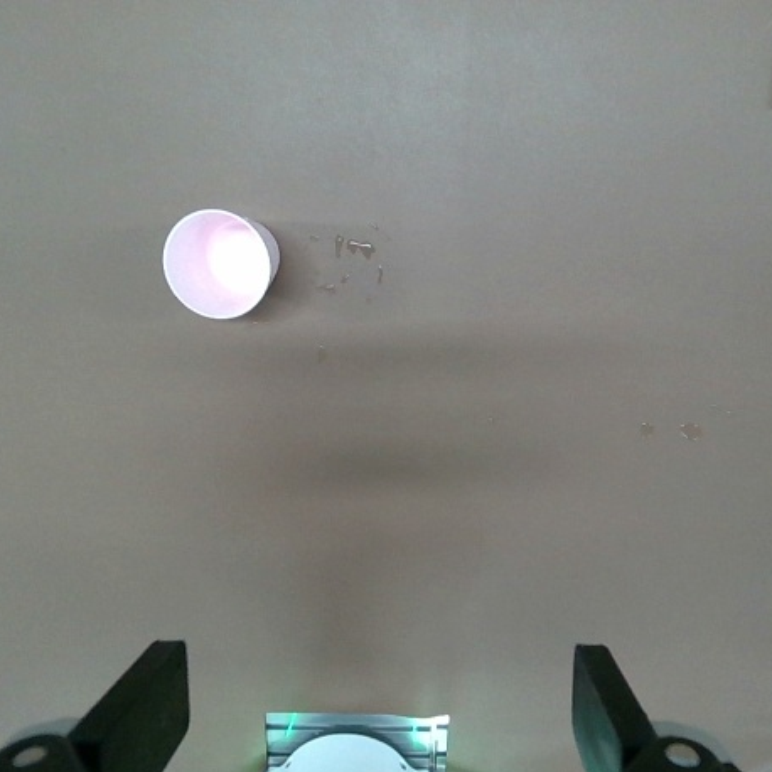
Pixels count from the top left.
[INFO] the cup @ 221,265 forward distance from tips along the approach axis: 37.9 cm
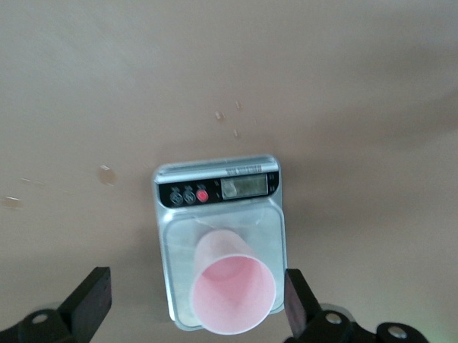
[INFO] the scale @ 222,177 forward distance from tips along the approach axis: 18.0 cm
